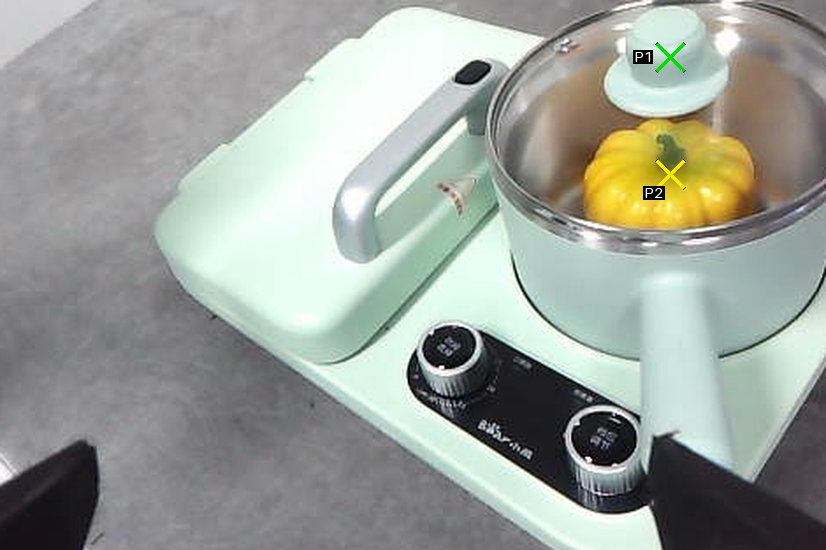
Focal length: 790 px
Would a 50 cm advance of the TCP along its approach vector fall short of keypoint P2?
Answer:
Nope.
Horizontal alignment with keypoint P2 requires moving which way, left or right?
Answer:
Right.
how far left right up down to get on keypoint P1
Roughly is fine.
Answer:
Right: 12 cm, then up: 4 cm.
